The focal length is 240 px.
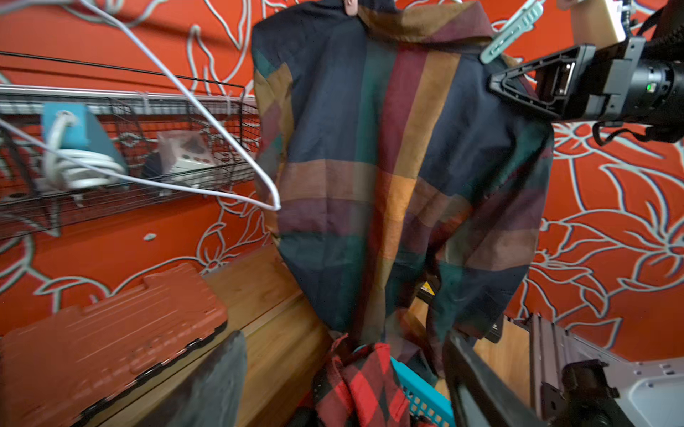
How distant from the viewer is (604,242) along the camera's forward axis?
545mm

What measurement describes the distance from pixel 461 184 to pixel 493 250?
0.294ft

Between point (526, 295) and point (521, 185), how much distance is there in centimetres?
54.1

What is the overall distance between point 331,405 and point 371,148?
0.281 m

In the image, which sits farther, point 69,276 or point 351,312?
point 69,276

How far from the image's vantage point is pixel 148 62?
40.4 cm

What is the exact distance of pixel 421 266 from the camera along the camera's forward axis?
38.6 cm

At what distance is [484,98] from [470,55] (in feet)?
0.152

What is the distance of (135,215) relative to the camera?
18.55 inches

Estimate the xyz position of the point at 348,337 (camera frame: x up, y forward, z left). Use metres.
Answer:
(-0.194, 0.379, -0.003)

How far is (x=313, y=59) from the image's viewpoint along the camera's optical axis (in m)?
0.263

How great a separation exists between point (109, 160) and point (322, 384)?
1.114 ft

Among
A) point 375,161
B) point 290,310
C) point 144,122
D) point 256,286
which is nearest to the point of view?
point 375,161

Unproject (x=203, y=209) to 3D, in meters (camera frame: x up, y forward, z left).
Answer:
(-0.005, 0.580, 0.345)

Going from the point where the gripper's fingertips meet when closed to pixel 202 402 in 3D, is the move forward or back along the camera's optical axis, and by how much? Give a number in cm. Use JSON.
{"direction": "back", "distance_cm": 2.9}

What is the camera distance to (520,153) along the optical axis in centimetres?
27.3

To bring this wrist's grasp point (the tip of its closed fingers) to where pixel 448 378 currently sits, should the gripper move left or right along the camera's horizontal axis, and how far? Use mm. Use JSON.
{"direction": "right", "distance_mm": 36}

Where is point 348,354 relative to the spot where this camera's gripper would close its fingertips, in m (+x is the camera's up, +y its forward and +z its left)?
(-0.157, 0.262, -0.004)

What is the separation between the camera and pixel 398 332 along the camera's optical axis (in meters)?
0.493

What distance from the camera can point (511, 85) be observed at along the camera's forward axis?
260 millimetres

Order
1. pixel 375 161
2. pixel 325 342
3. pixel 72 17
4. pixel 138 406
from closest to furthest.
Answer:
pixel 375 161
pixel 72 17
pixel 138 406
pixel 325 342

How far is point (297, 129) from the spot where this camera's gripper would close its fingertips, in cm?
22.4

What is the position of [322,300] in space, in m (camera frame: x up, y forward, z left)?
(-0.132, 0.359, 0.036)

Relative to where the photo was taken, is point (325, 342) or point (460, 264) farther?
point (325, 342)

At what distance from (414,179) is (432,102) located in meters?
0.080

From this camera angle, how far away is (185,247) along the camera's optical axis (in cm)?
57.1
